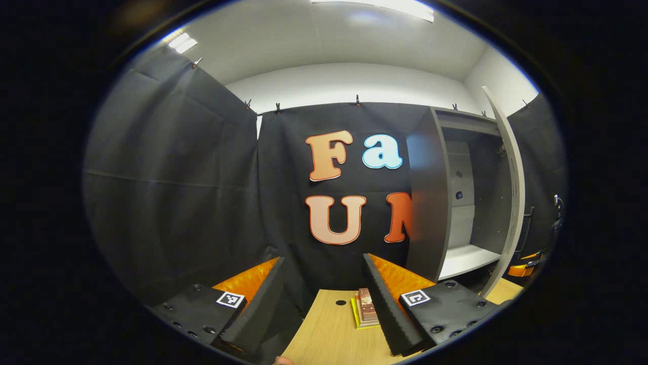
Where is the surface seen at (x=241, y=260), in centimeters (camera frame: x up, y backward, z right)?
(-42.2, -63.9, -39.8)

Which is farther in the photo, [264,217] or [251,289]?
[264,217]

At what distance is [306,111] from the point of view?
3.299 feet

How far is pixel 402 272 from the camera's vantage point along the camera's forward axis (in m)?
0.10

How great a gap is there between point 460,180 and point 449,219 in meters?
0.44

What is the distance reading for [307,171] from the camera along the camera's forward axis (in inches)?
36.77

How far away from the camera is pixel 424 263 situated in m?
0.45

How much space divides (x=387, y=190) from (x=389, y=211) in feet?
0.41

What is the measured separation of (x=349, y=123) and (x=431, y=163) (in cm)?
62.0

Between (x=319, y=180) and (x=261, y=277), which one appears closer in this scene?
(x=261, y=277)

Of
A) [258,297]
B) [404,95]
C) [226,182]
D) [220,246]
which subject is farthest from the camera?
[404,95]

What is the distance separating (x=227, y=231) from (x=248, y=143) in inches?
22.14

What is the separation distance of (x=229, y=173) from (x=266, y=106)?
73.7 centimetres

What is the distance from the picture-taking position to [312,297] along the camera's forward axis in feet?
2.89

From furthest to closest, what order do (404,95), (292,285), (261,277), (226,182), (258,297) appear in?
(404,95), (292,285), (226,182), (261,277), (258,297)

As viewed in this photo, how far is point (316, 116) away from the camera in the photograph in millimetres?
988

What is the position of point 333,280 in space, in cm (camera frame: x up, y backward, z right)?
(-65.8, -82.1, 6.1)

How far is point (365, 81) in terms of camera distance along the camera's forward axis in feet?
5.00

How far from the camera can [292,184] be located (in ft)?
3.13

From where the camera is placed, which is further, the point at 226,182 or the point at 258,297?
the point at 226,182

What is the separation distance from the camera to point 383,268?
111 millimetres

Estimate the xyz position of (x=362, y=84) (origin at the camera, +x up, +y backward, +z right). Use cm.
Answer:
(131.2, -152.0, 46.1)

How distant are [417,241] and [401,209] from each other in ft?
0.74
